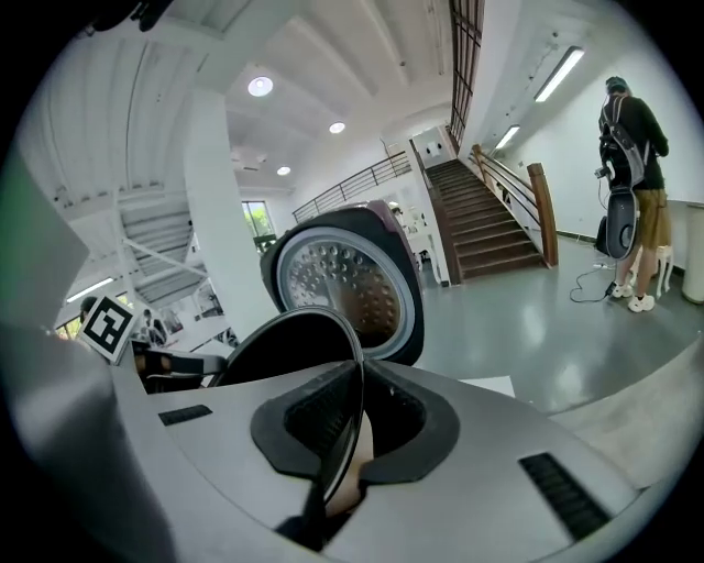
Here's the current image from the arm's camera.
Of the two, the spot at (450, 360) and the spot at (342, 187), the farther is the spot at (342, 187).
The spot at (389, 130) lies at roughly 4.5 m from the camera.
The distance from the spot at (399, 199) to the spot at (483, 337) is 5.2 m.
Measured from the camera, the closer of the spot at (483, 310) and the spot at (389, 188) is the spot at (483, 310).
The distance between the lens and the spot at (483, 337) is 1.2 m.
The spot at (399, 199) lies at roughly 5.3 m from the camera.
